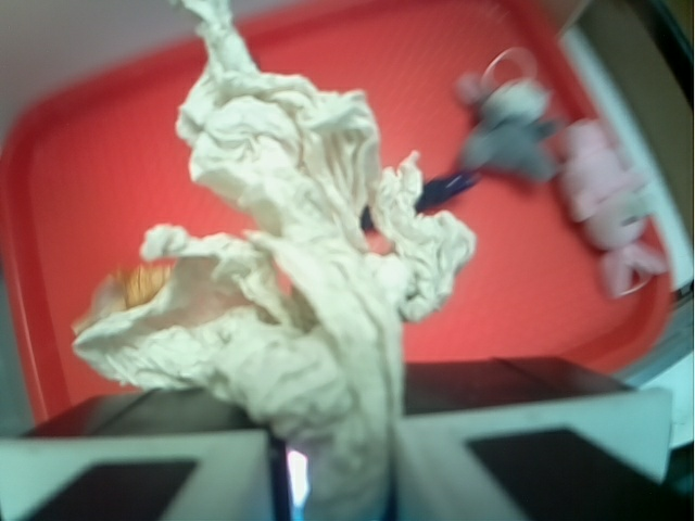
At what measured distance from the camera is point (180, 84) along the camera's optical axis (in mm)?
267

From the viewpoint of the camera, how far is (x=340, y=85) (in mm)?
264

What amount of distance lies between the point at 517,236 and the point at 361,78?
0.531 feet

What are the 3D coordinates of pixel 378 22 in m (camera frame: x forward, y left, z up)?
(0.272, -0.038, 0.192)

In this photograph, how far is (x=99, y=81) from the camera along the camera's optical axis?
25.9 centimetres

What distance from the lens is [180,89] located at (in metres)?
0.267

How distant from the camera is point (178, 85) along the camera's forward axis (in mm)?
267

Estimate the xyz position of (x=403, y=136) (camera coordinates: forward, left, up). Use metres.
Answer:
(0.256, -0.053, 0.093)

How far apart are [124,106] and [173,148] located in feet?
0.181

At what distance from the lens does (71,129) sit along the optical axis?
0.869ft

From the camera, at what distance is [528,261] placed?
0.243 m

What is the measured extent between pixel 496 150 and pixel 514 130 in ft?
0.056

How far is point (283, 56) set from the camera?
0.269m

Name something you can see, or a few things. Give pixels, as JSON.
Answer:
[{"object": "white paper", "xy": [293, 294]}]
